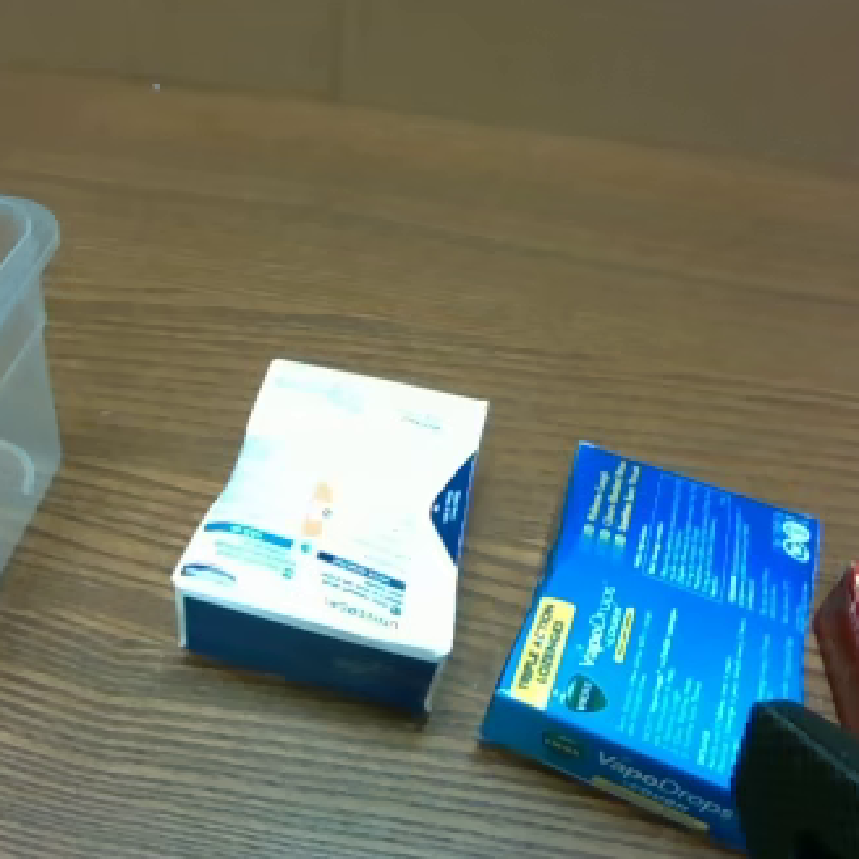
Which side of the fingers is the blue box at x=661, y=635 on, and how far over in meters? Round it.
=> right by 0.10
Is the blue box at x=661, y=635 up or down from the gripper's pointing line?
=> down
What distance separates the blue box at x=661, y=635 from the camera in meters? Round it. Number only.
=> 0.24
